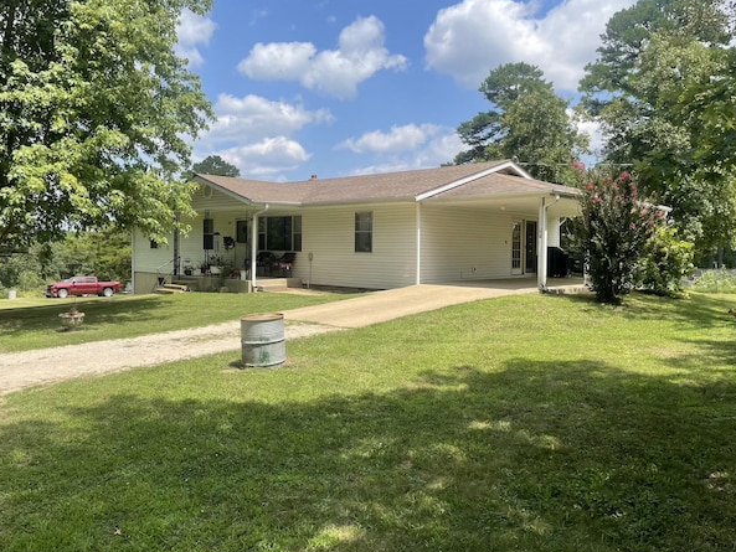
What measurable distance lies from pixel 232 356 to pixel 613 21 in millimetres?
49216

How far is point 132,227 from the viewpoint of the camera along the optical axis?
1239 cm

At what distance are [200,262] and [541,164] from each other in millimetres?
21232

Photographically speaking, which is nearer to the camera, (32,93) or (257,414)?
(257,414)

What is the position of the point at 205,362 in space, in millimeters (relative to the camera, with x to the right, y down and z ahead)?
(-2223, 1187, 7122)

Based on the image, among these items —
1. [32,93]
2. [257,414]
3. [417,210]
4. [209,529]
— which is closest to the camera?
[209,529]

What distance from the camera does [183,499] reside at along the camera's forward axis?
3283mm

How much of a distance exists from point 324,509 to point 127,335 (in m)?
7.88

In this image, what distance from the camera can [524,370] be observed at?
21.6ft

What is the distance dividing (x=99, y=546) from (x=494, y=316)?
8.73 metres

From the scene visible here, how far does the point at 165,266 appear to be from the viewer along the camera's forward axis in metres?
22.9

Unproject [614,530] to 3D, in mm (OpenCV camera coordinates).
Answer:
(1392, 1433, 2952)

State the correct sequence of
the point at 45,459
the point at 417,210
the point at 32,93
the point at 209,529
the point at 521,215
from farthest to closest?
the point at 521,215
the point at 417,210
the point at 32,93
the point at 45,459
the point at 209,529

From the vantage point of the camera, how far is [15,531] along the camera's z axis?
296 cm

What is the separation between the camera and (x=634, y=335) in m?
9.30

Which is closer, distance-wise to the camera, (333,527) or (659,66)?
(333,527)

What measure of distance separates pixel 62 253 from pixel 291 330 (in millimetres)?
41001

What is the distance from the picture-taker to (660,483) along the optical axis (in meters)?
3.49

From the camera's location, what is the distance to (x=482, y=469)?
3.71 m

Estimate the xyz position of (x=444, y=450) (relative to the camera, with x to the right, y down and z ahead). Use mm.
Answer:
(594, 1349, 4030)

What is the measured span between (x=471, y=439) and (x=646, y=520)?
144 cm

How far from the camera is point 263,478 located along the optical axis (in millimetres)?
3574

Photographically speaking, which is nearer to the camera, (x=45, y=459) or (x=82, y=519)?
(x=82, y=519)
